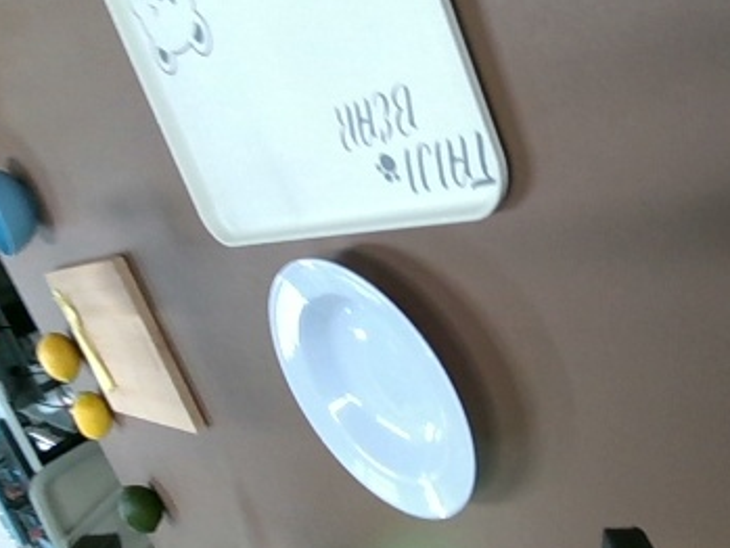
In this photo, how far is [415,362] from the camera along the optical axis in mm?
563

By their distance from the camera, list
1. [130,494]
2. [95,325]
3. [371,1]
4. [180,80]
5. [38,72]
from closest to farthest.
1. [371,1]
2. [180,80]
3. [38,72]
4. [95,325]
5. [130,494]

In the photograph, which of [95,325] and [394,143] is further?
[95,325]

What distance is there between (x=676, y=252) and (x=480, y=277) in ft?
0.473

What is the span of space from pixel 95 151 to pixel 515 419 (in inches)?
23.20

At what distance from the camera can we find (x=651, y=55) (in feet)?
1.133

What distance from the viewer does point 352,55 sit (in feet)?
1.623

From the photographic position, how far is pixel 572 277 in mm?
441

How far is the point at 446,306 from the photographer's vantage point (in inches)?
21.25

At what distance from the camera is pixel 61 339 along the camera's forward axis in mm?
1306

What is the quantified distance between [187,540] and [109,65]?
0.872 metres

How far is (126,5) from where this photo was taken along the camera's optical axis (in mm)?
688

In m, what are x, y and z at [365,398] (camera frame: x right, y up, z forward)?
(0.001, -0.100, 0.657)

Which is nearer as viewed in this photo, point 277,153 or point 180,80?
point 277,153

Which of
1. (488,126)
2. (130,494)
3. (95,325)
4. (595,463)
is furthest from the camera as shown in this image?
(130,494)

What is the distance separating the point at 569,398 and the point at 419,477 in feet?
0.568

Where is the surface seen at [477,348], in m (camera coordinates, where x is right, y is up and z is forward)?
(0.075, -0.049, 0.535)

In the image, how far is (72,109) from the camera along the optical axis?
2.967 ft

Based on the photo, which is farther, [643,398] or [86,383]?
[86,383]

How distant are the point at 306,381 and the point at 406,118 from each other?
0.280 m

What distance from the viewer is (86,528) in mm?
1852

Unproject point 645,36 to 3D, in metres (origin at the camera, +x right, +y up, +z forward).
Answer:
(0.123, 0.104, 0.343)

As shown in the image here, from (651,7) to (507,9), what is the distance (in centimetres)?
8.0
